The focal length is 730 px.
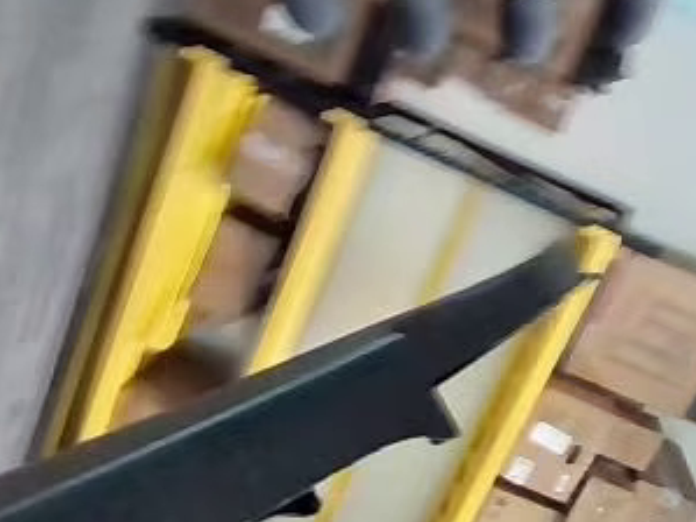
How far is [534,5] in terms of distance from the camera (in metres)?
0.142

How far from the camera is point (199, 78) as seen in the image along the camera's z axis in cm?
188.3

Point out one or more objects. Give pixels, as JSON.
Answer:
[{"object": "dark bar", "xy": [159, 476]}]

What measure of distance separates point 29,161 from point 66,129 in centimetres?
12.5

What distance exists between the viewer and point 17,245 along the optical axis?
1.833 metres

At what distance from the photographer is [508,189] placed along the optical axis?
1.976 metres

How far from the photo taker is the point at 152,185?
2.099 meters

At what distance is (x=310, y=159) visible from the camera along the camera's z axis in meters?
1.924

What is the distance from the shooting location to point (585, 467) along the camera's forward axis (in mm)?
2186

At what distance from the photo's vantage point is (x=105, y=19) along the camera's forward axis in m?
1.722

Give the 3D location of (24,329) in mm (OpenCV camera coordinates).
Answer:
(-812, 176, 2067)

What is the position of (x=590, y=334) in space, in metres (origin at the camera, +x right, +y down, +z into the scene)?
(0.720, 0.225, 2.091)
